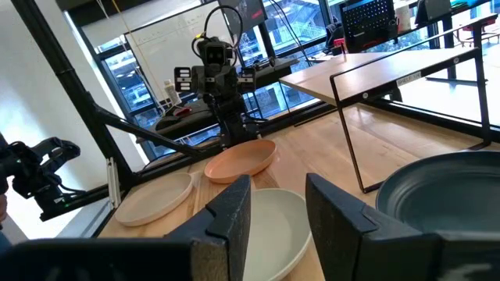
Gripper stays still; the dark plate at column 440, row 194 moves. Left or right in the image to align? -> Left
Given the location of the pale plate at column 280, row 230, what camera-frame translation (left/right, up/down, forward/back) would bring the dark plate at column 440, row 194 to it? (Unit: cm) -> Left by 19.2 centimetres / down by 6.3 centimetres / forward by 5.5 centimetres
